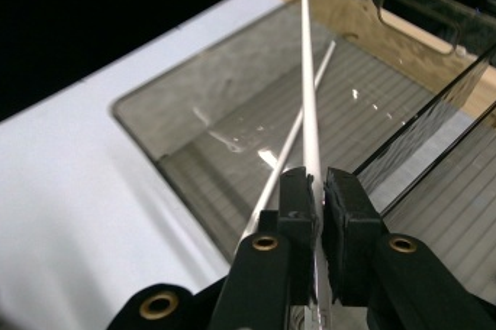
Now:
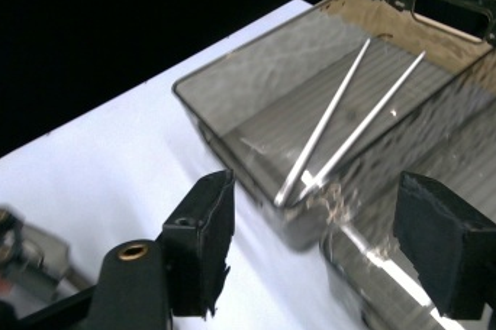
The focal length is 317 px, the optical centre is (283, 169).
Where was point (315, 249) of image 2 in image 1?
hidden
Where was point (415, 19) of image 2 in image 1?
[382, 22]
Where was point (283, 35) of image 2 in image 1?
[240, 41]
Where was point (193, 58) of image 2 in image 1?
[139, 52]
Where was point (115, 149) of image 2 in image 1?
[49, 166]
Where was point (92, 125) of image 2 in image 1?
[18, 134]
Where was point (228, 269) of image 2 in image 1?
hidden
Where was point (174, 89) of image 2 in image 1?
[113, 111]
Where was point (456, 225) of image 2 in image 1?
on the gripper
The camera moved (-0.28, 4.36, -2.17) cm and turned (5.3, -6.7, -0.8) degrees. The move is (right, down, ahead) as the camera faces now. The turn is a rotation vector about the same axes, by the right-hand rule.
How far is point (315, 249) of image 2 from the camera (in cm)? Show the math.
In image 1: hidden, so can't triangulate
Depth by eye ~ 23.7 cm
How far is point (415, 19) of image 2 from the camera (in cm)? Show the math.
In image 1: (382, 22)
Lens distortion: small
Corrected for the turn = (382, 22) rotated by (-5.3, 6.7, 0.8) degrees = (422, 52)
Disparity in y = 52 - 19 = 33 px
Pixels from centre = 52 - 169 = -117 px
Depth = (focal length * move down - pixels from centre * move ahead) / disparity = (317 * 4.36 - (-117) * (-2.17)) / 33 = (1382.12 - 253.89) / 33 = 1128.23 / 33 = 34.2 cm
